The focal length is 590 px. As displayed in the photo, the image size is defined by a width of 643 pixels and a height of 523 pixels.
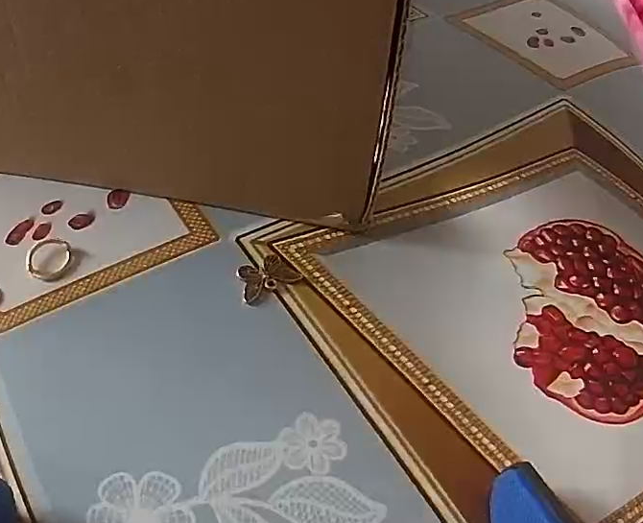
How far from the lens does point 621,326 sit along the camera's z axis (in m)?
0.142

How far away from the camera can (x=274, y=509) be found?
0.111 metres

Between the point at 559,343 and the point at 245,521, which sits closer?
the point at 245,521

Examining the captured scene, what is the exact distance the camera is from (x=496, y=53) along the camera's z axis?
0.737 feet

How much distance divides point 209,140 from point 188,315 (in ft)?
0.142

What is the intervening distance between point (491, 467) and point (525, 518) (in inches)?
0.91

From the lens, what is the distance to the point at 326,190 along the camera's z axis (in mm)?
149

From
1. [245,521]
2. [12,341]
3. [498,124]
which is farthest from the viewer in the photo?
[498,124]

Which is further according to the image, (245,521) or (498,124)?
(498,124)

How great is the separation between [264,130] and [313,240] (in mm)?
34

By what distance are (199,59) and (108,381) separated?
0.076 meters

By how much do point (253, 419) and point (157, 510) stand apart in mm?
28

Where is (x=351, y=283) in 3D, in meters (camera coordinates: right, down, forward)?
(0.008, 0.005, 0.149)

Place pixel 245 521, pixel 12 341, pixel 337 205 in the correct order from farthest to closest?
pixel 337 205, pixel 12 341, pixel 245 521

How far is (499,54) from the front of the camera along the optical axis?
224 millimetres

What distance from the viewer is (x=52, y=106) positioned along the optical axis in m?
0.141

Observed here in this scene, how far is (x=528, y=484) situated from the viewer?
101 mm

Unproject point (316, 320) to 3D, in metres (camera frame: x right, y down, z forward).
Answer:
(-0.001, 0.014, 0.141)

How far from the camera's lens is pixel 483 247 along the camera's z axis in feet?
0.520

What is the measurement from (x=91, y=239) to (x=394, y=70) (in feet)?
0.299

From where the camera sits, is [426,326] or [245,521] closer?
[245,521]

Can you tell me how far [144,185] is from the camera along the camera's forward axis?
0.160 metres

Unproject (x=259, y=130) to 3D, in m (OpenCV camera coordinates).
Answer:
(-0.014, -0.031, 0.137)
